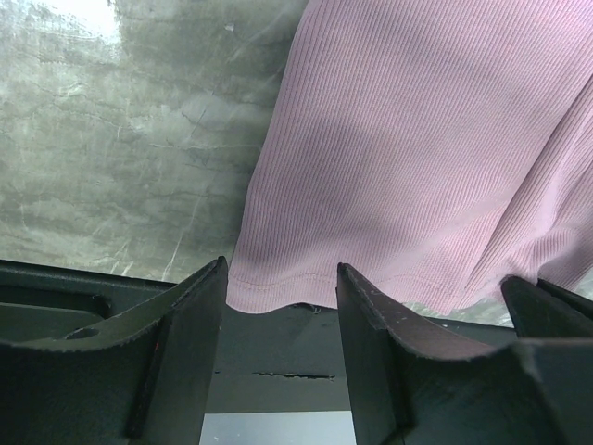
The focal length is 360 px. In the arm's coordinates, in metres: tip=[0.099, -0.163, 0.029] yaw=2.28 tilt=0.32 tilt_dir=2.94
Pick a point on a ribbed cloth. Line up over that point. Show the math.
Ribbed cloth: at (427, 158)
Spot straight below the gripper: (273, 241)
Gap right in the picture ≈ 0.068 m
Gap up in the picture ≈ 0.033 m
Picture right, in the arm's axes = (cos(yaw), sin(yaw)) = (cos(2.28), sin(2.28)) = (-0.651, 0.759)
Picture up, in the arm's axes = (-sin(yaw), cos(yaw)) = (-0.759, -0.651)
Move = gap right * picture right + gap up * picture up = 0.068 * (-0.651, 0.759) + 0.033 * (-0.759, -0.651) = (-0.069, 0.030) m
Target = tip + move = (0.099, -0.163) + (-0.069, 0.030) = (0.030, -0.133) m
Length of the move = sqrt((-0.069)^2 + 0.030^2) = 0.075 m
Lined up before the move (within 0.02 m)? 0.075 >= 0.02, so no
